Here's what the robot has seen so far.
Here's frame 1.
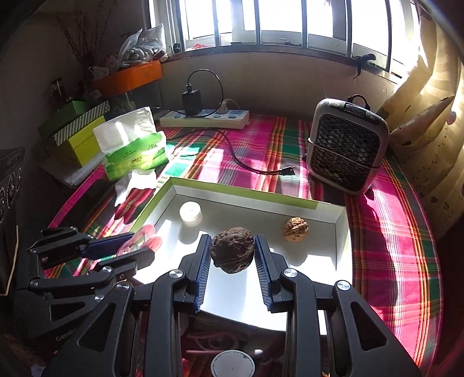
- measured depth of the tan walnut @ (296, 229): 18.6 centimetres
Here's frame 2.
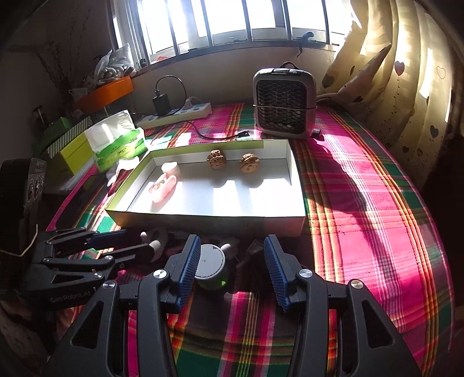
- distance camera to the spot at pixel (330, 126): 35.5 centimetres
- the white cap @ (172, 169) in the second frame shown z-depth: 27.0 centimetres
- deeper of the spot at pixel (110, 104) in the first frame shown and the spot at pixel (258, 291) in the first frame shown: the spot at pixel (110, 104) in the first frame shown
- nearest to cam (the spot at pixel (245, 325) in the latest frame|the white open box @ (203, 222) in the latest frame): the spot at pixel (245, 325) in the latest frame
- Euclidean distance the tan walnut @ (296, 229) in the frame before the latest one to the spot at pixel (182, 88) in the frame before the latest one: 62.8 centimetres
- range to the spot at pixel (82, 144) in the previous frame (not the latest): 36.7 centimetres
